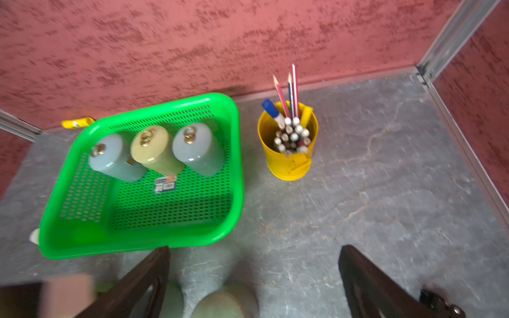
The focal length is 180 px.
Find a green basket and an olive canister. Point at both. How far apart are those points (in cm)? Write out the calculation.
Green basket: pixel (105, 214), depth ≈ 40.5 cm
Olive canister: pixel (151, 146), depth ≈ 34.5 cm
Gap across the image ≈ 19.8 cm
Depth gap = 40.5 - 34.5 = 6.0 cm
Total distance = √(gap across the image² + depth gap²) = √(19.8² + 6.0²) = 20.7 cm
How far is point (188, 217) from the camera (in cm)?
37.0
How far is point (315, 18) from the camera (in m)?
0.345
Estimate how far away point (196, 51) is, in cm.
39.5
